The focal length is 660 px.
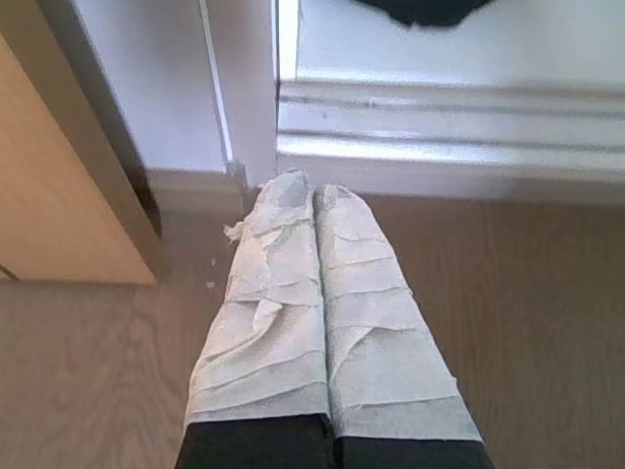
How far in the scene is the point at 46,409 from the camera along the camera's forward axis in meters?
0.666

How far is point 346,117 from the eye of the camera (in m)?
0.732

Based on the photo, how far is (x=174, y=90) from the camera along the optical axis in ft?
1.806

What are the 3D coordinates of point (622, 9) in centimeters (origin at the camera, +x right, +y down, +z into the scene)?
(35.2, -25.8, 78.8)

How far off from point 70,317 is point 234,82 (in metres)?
0.329

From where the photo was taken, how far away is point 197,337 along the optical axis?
27.64 inches

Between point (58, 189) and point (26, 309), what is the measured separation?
29.5cm

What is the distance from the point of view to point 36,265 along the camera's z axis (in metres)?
0.637

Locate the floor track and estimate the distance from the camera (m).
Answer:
(558, 124), 0.740 m

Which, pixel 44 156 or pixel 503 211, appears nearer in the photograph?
pixel 44 156

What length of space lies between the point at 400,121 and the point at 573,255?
0.244 metres

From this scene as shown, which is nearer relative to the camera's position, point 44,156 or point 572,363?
point 44,156

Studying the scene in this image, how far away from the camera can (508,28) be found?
0.772 metres

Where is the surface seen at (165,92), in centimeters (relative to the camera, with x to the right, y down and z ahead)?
(-12.6, -12.1, 55.3)

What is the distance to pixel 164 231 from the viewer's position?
0.741m

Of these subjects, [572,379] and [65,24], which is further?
[572,379]

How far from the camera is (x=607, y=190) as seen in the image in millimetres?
765

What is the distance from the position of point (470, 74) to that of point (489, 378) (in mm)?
330
